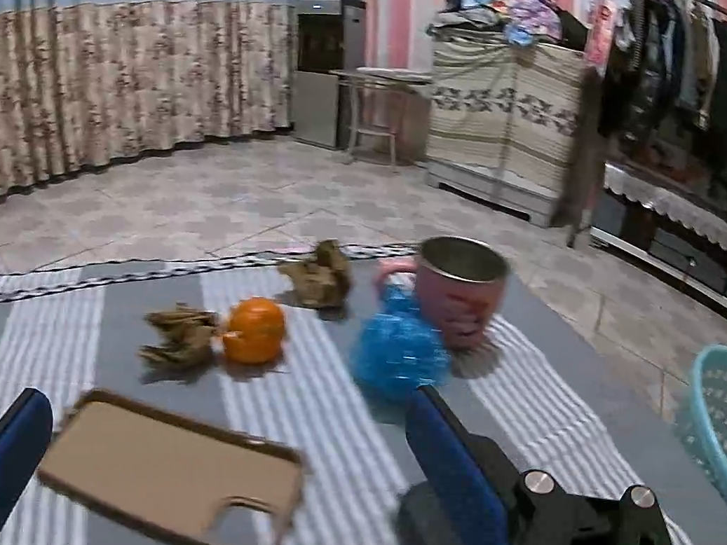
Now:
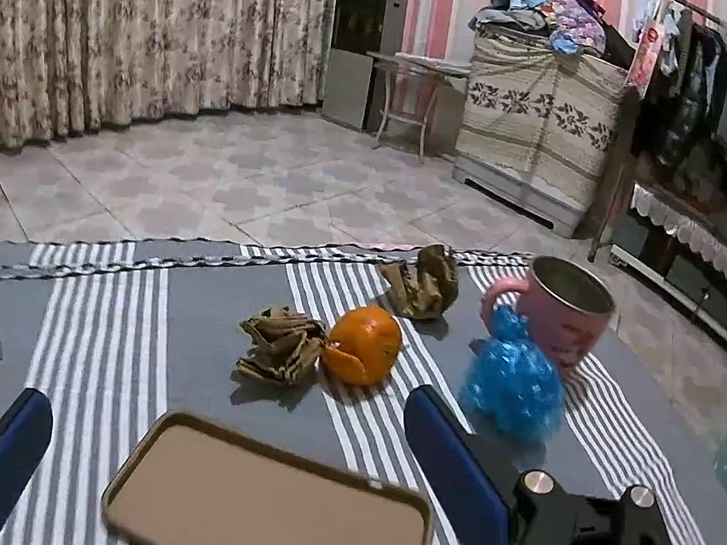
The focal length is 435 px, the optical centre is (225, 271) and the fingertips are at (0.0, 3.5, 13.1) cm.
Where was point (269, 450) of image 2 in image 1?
[167, 417]
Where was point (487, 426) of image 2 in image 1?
[376, 394]
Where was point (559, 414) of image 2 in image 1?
[443, 377]
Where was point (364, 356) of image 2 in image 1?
[248, 337]
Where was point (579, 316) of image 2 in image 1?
[464, 286]
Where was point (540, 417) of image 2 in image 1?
[416, 380]
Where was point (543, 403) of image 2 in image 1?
[418, 366]
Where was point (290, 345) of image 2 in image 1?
[181, 332]
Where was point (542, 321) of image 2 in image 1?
[430, 295]
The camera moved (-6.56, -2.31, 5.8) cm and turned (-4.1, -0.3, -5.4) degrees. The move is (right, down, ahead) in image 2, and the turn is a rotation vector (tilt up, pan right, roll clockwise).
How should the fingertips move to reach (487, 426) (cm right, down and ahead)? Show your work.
In image 1: (376, 394)
Lens distortion: too large to triangulate
Estimated depth ≈ 22.1 cm
Right of the camera ≈ 16.3 cm
Down from the camera ≈ 9.6 cm
From the fingertips = (right, down, depth) - fingertips = (16.3, 9.6, 22.1) - (0.0, 3.5, 13.1) = (16.3, 6.1, 9.0) cm
Between the fingers? no
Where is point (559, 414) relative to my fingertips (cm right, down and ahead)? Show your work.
In image 1: (443, 377)
Lens distortion: too large to triangulate
Estimated depth ≈ 18.9 cm
Right of the camera ≈ 19.7 cm
Down from the camera ≈ 8.5 cm
From the fingertips = (right, down, depth) - fingertips = (19.7, 8.5, 18.9) - (0.0, 3.5, 13.1) = (19.7, 5.0, 5.8) cm
Between the fingers? no
